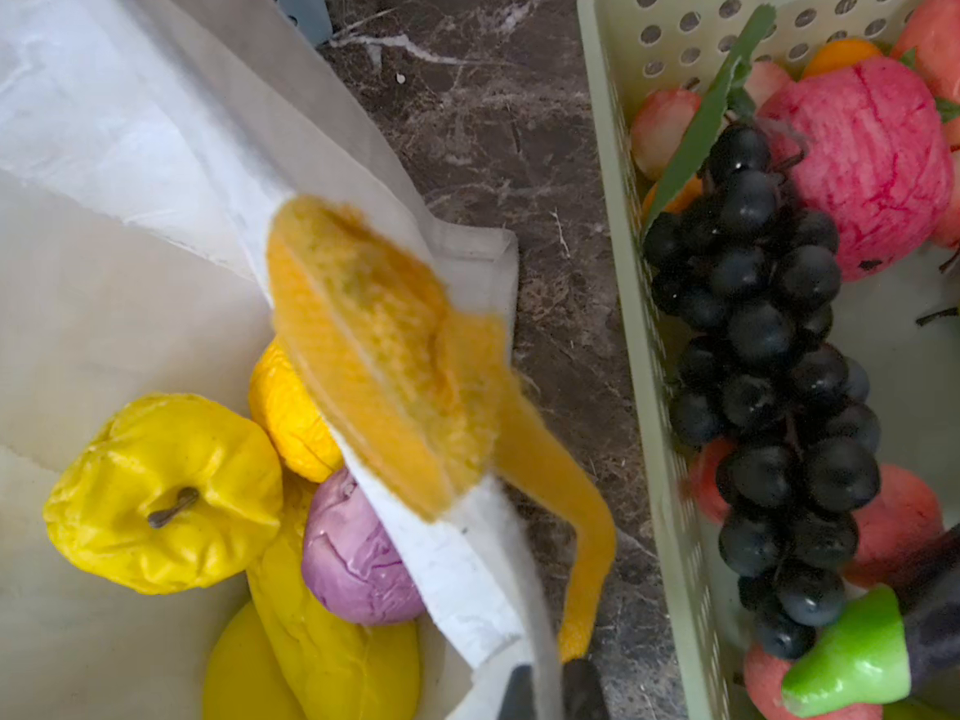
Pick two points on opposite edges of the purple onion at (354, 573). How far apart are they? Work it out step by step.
Real span ≈ 4.7 cm
Edge pixels: (314, 495), (382, 625)
Span in the image = sqrt((382 - 314)^2 + (625 - 495)^2) = 147 px
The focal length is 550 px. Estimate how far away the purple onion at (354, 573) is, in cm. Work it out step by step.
Distance from the camera = focal length * real span / span in the image = 550 * 4.7 / 147 = 17.6 cm
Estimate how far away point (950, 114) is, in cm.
19.3
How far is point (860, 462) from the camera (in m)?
0.143
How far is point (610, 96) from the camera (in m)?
0.182
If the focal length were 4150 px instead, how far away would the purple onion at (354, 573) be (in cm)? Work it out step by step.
Distance from the camera = focal length * real span / span in the image = 4150 * 4.7 / 147 = 132.7 cm
